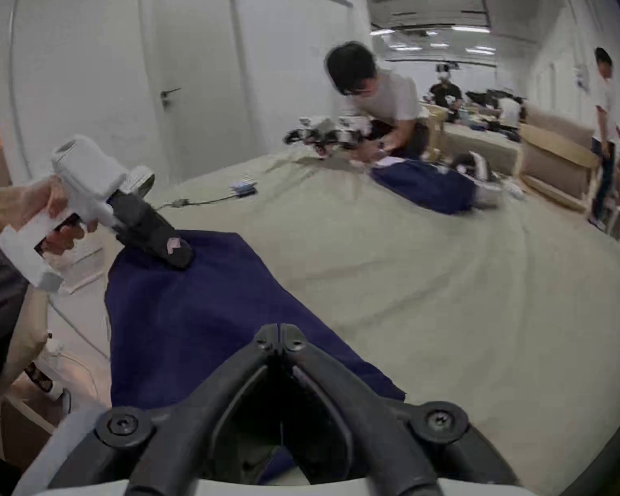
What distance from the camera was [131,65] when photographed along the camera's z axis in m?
0.905

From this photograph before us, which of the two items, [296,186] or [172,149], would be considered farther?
[172,149]

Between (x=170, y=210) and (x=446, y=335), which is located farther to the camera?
(x=170, y=210)

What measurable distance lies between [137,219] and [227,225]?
277mm

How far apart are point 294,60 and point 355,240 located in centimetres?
239.1

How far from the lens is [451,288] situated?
1.033ft

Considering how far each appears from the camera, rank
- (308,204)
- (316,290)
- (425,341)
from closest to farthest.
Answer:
(425,341) < (316,290) < (308,204)

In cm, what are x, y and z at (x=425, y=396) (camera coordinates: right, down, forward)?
(12.8, 16.0, 19.7)

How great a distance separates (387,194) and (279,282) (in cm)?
41.0

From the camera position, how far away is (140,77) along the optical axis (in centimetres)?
100.0

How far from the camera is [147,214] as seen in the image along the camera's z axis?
26.3 cm

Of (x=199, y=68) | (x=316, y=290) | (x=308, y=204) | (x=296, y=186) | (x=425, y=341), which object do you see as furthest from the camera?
(x=199, y=68)

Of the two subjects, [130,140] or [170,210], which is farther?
[130,140]

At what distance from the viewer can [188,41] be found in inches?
45.05

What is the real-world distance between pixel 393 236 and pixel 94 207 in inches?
19.89

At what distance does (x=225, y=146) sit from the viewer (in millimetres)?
1823

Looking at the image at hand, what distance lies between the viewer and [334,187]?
670mm

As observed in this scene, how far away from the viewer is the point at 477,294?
0.296m

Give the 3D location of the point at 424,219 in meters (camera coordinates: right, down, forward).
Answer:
(0.261, -0.060, 0.484)

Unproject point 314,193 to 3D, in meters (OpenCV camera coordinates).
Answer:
(0.015, -0.152, 0.639)

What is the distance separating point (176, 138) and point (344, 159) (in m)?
1.410

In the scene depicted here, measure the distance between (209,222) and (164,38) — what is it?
179.9cm

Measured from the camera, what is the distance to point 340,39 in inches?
85.87
